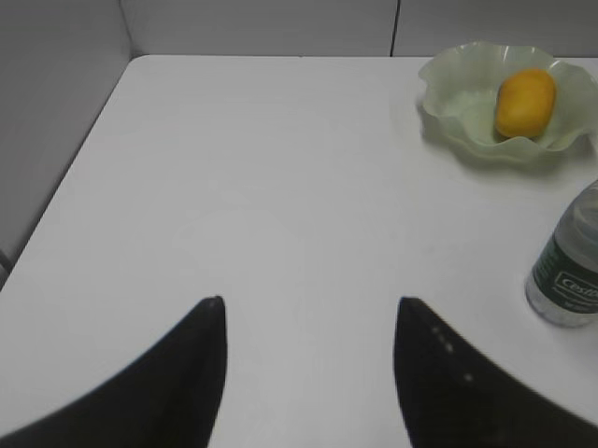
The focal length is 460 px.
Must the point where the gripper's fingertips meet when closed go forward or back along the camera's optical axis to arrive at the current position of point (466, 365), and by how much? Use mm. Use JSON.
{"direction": "back", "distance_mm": 35}

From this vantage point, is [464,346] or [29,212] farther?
[29,212]

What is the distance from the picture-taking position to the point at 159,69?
675mm

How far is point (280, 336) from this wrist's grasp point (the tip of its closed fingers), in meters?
0.273

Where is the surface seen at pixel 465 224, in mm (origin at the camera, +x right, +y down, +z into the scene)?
(167, 17, 463)

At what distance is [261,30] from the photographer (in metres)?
0.670

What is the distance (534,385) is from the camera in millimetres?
353

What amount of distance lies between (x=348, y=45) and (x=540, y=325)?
468 mm

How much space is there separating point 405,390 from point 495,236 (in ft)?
1.254

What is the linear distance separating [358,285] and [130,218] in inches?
9.54

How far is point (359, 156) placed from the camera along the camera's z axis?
0.537 m

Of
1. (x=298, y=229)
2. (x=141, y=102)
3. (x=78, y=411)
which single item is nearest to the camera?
(x=78, y=411)

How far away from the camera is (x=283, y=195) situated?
49.5 cm

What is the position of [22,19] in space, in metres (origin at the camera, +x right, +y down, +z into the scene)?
(-0.264, -0.180, 0.443)

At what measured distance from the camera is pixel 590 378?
35.6cm

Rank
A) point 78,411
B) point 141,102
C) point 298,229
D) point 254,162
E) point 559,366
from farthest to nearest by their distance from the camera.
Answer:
point 141,102 > point 254,162 > point 298,229 > point 559,366 > point 78,411

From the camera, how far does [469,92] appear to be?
24.12 inches

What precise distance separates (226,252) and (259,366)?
4.72 inches

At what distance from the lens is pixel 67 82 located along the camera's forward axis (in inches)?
20.61

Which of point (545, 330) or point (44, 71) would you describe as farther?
point (44, 71)

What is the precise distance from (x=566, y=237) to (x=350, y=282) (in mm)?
174

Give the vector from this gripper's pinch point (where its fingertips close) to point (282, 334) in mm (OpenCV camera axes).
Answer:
(-16, 71, 264)

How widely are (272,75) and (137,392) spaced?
0.626 m

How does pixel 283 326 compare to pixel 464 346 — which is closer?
pixel 464 346

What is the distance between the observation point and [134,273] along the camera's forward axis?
428 mm

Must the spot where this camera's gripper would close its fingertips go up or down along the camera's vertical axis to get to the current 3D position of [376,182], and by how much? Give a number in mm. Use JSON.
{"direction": "up", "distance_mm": 63}

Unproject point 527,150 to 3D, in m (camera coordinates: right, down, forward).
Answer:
(0.241, -0.060, 0.488)
